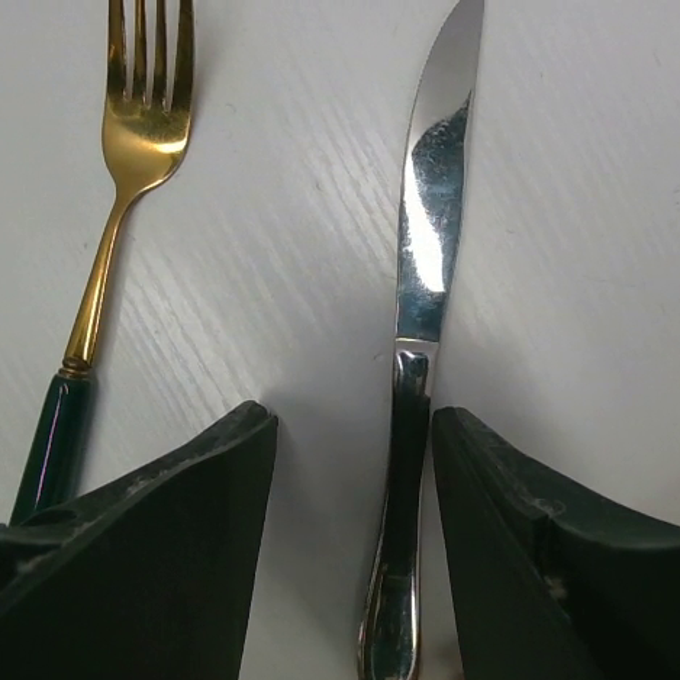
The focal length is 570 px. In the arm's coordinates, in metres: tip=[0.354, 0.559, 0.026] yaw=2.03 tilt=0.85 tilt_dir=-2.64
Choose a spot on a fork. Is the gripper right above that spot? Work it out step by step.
Fork: at (148, 122)
Spot straight below the gripper: (352, 413)
Gap right in the picture ≈ -0.054 m
Gap up in the picture ≈ 0.077 m
Picture right, in the arm's axes = (cos(yaw), sin(yaw)) = (cos(2.03), sin(2.03)) = (-0.443, 0.896)
Picture up, in the arm's axes = (-sin(yaw), cos(yaw)) = (-0.896, -0.443)
Move = gap right × picture right + gap up × picture up = -0.054 × (-0.443, 0.896) + 0.077 × (-0.896, -0.443) = (-0.045, -0.082) m
Target = tip + move = (0.354, 0.559) + (-0.045, -0.082) = (0.309, 0.477) m
Length of the move = √((-0.045)² + (-0.082)²) = 0.094 m
Lined up (within 0.02 m)? 0.094 ≥ 0.02, so no
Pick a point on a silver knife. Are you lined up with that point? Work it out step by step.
Silver knife: at (434, 158)
Spot straight below the gripper: (352, 413)
Gap right in the picture ≈ 0.022 m
Gap up in the picture ≈ 0.066 m
Picture right, in the arm's axes = (cos(yaw), sin(yaw)) = (cos(2.03), sin(2.03)) = (-0.443, 0.896)
Picture up, in the arm's axes = (-sin(yaw), cos(yaw)) = (-0.896, -0.443)
Move = gap right × picture right + gap up × picture up = 0.022 × (-0.443, 0.896) + 0.066 × (-0.896, -0.443) = (-0.069, -0.010) m
Target = tip + move = (0.354, 0.559) + (-0.069, -0.010) = (0.285, 0.549) m
Length of the move = √((-0.069)² + (-0.010)²) = 0.070 m
Lined up (within 0.02 m)? 0.070 ≥ 0.02, so no
